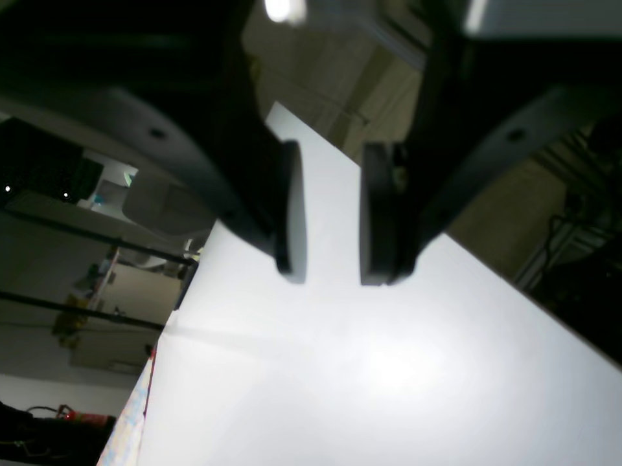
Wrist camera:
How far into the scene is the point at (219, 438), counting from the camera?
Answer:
I'd say 46.5 centimetres.
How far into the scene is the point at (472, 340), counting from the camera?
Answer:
I'd say 20.2 centimetres.
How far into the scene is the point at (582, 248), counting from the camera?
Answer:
I'd say 79.2 centimetres.
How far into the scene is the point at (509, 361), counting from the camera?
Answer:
I'd say 17.9 centimetres.
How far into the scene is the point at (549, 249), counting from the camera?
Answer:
I'd say 86.4 centimetres.
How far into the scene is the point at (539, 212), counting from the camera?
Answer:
I'd say 95.8 centimetres.
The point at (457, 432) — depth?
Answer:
Roughly 19.1 centimetres.
